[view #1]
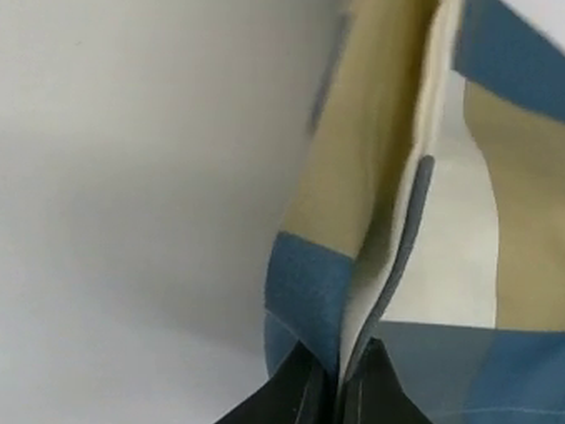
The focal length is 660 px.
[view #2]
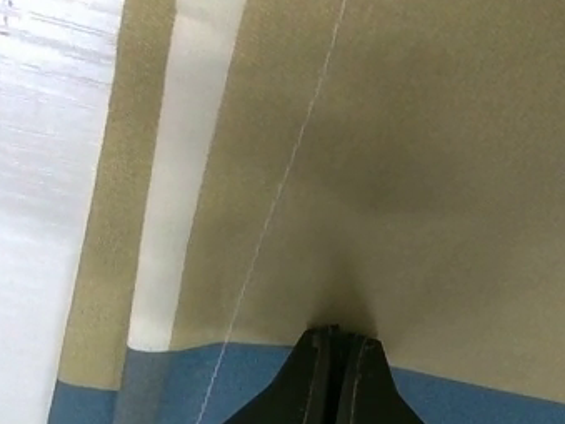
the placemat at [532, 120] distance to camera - 107 mm.
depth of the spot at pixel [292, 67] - 105 mm.
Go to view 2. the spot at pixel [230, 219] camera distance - 125 mm.
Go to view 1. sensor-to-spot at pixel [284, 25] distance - 413 mm.
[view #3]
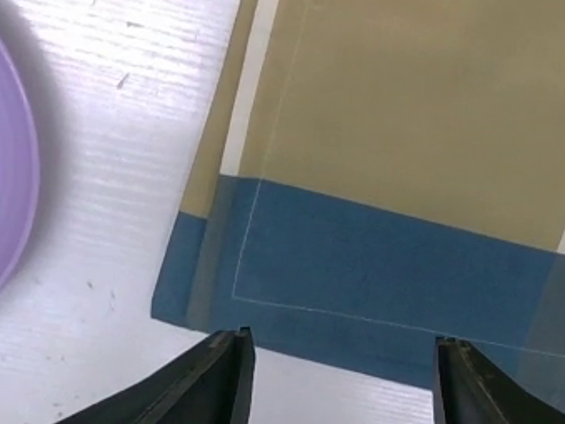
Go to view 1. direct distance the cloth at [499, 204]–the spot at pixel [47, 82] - 262 mm.
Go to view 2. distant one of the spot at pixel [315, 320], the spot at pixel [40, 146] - The spot at pixel [315, 320].
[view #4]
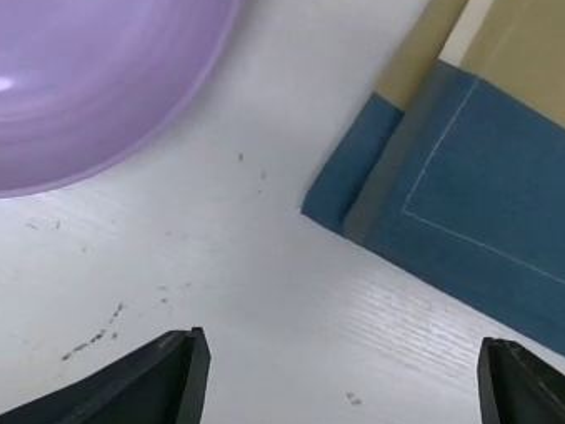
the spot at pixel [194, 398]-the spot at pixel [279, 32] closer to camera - The spot at pixel [194, 398].
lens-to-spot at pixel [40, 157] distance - 252 mm.
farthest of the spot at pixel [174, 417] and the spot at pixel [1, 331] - The spot at pixel [1, 331].
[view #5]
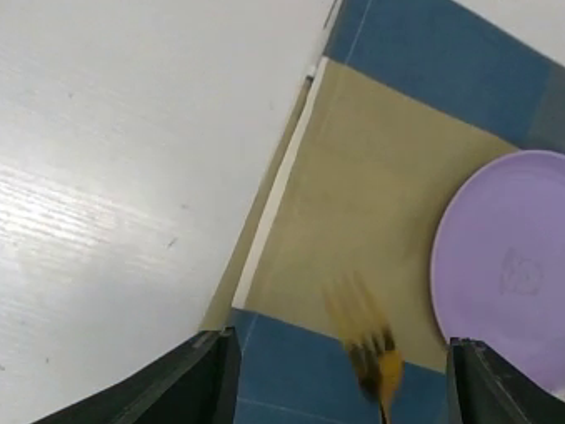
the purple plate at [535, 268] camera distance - 528 mm.
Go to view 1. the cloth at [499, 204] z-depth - 396 mm.
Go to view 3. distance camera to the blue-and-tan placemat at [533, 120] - 330 mm.
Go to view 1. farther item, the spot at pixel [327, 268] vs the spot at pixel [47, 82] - The spot at pixel [47, 82].
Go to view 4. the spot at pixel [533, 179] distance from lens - 274 mm.
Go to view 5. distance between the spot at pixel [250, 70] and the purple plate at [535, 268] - 279 mm.
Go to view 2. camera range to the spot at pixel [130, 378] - 156 mm.
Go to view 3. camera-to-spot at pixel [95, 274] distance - 334 mm.
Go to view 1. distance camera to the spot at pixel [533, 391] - 363 mm.
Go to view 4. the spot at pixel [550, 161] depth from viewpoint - 271 mm.
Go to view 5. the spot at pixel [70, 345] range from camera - 442 mm.
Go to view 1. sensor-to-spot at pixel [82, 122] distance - 360 mm.
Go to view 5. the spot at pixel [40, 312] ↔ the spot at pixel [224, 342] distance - 325 mm.
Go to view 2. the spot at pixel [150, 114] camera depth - 112 mm.
